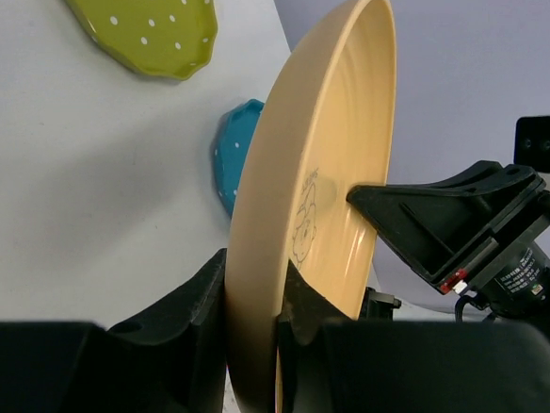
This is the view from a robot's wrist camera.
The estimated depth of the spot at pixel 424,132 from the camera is 670 mm.
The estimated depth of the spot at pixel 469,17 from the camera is 556 mm.
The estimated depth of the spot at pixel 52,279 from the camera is 296 mm.
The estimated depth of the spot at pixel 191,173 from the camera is 432 mm.
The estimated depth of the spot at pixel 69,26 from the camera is 326 mm.
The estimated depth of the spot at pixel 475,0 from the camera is 544 mm.
